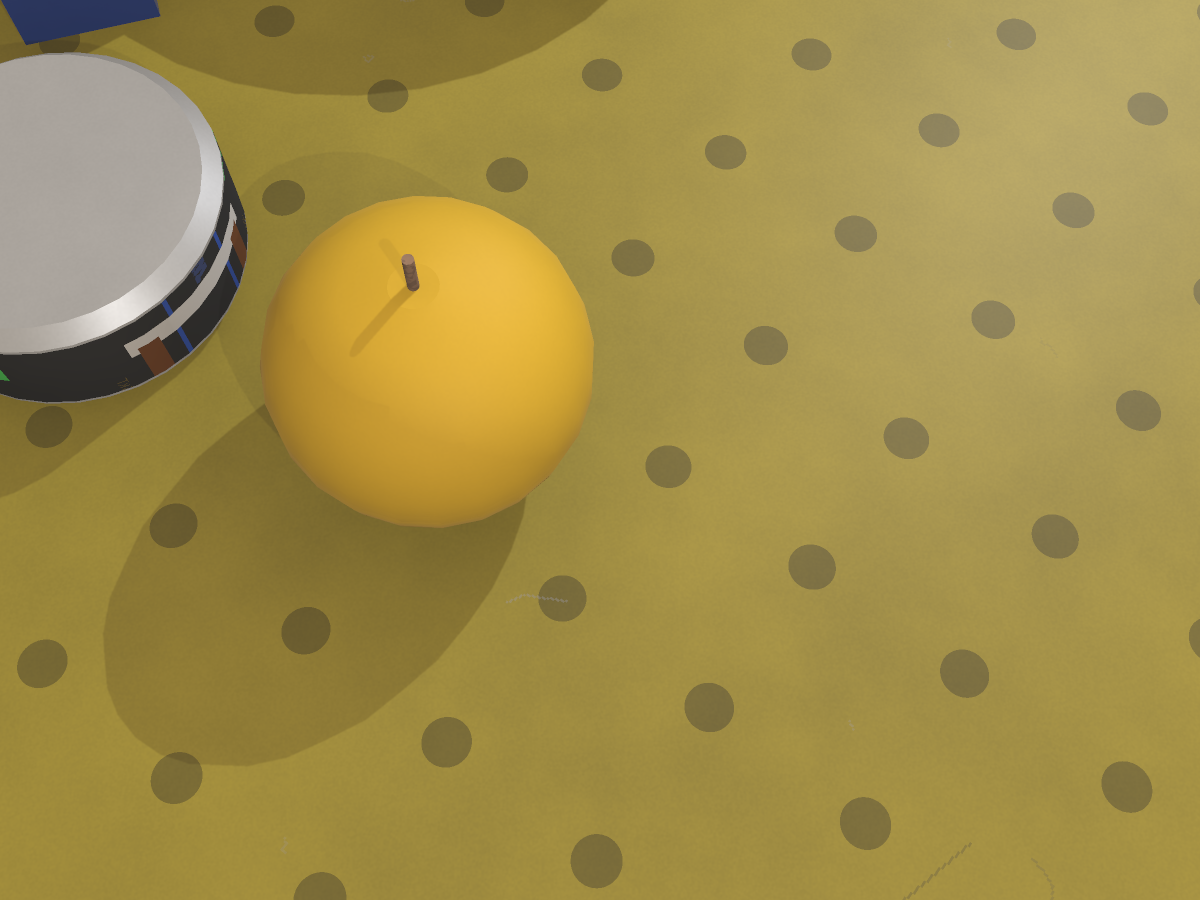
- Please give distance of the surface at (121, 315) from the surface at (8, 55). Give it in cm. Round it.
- Approx. 12 centimetres.
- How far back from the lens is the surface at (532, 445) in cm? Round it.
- Approx. 28 centimetres.
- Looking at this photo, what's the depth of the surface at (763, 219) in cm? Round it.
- Approx. 36 centimetres.
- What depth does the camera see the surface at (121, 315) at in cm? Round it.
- Approx. 31 centimetres.
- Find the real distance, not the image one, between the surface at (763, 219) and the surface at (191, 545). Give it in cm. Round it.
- Approx. 17 centimetres.
